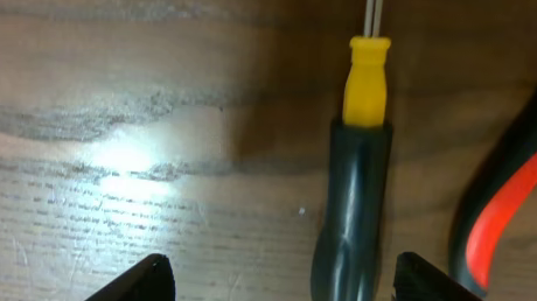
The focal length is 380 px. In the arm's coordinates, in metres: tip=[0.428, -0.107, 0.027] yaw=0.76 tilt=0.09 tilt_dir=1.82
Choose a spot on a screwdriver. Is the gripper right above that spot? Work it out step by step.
Screwdriver: pixel (356, 217)
Where the gripper would land: (272, 209)
Gap right in the picture: about 0.025 m
Gap up in the picture: about 0.006 m, after correcting for the viewing angle (in raw pixels, the point is below the landing spot)
Picture right, in the arm's axes = (cos(yaw), sin(yaw)) = (cos(0.76), sin(0.76)) = (0.725, 0.689)
Picture up, in the arm's axes = (-sin(yaw), cos(yaw)) = (-0.689, 0.725)
Move = gap right * picture right + gap up * picture up = 0.025 * (0.725, 0.689) + 0.006 * (-0.689, 0.725) = (0.014, 0.022) m
New position = tip + move = (0.428, -0.107) + (0.014, 0.022) = (0.442, -0.085) m
Length of the move = sqrt(0.014^2 + 0.022^2) = 0.026 m
Lined up (within 0.02 m)? 0.026 >= 0.02, so no
